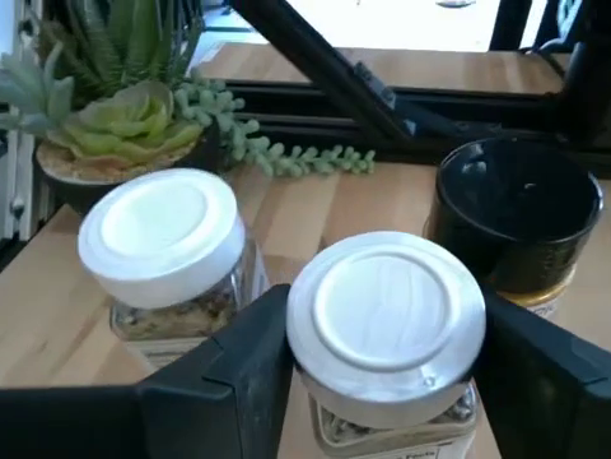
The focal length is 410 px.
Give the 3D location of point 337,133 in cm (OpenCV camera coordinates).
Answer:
(2.3, -6.7, 28.8)

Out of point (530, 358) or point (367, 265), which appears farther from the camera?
point (367, 265)

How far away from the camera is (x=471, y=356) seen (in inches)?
2.97

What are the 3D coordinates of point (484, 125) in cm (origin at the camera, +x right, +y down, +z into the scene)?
(12.3, -7.2, 27.4)

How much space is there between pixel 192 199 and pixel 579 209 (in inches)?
4.28

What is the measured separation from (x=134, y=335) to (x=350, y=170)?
19.5 cm

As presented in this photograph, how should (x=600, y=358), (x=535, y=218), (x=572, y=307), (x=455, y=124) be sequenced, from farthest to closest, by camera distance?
(x=455, y=124)
(x=572, y=307)
(x=535, y=218)
(x=600, y=358)

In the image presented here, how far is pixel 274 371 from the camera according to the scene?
8.0 centimetres

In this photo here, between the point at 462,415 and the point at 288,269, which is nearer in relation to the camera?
the point at 462,415

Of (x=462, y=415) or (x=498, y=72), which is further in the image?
(x=498, y=72)

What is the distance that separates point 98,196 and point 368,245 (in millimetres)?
179

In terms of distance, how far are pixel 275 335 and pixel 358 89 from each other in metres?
0.212

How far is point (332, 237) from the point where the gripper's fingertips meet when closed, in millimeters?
144

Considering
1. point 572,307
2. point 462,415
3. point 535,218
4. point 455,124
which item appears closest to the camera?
point 462,415

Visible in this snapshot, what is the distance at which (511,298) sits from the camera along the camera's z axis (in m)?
0.112

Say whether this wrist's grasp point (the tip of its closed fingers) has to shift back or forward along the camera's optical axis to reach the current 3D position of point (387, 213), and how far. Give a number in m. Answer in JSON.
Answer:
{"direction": "forward", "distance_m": 0.152}

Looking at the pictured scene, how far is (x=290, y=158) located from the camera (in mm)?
288

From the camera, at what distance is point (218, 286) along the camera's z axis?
12.5 centimetres

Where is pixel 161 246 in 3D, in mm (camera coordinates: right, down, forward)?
(-39, 5, 116)

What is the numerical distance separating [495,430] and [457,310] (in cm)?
2.7

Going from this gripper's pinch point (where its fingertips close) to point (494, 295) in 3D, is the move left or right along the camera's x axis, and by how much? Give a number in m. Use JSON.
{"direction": "right", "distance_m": 0.024}

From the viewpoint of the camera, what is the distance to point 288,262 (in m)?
0.243

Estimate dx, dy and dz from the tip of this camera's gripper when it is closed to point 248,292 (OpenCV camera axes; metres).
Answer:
(-0.039, 0.002, 0.033)

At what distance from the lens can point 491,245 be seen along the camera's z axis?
104mm

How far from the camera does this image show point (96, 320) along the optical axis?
23.2cm

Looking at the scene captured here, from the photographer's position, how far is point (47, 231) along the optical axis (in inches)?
11.12

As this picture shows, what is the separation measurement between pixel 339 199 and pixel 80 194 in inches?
5.82
